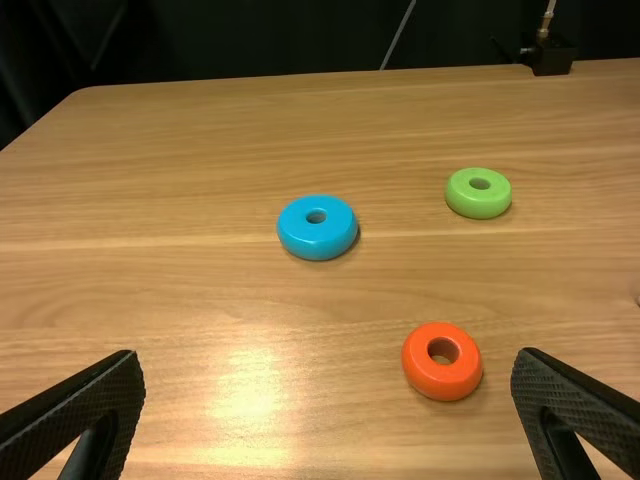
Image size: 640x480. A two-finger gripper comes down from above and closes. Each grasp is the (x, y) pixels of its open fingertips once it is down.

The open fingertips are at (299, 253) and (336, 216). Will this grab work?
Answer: No

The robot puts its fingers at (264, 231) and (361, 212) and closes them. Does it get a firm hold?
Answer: Yes

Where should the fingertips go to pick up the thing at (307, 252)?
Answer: [[265, 238], [370, 228]]

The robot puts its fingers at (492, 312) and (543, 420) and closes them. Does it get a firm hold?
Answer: No

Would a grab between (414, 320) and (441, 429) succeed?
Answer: Yes

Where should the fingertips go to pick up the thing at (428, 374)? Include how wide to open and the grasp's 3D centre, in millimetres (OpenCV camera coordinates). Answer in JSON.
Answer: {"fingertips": [[384, 348], [499, 390]], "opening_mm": 65, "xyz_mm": [65, 73, 219]}

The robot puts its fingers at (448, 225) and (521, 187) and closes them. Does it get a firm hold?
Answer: Yes

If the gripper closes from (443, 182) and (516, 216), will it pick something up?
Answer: Yes

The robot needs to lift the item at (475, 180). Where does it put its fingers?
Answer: [[432, 190], [523, 208]]

